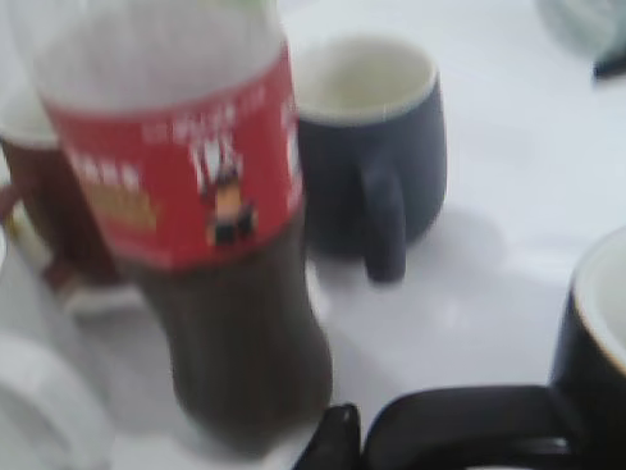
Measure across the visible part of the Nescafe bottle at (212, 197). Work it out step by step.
Actual size: about 5.5 cm
Opposite edges: (105, 237), (297, 166)
Apparent size = sqrt((297 - 105)^2 + (237 - 166)^2) = 205 px
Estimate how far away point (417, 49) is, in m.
0.309
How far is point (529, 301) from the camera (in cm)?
30.1
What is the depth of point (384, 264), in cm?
29.1
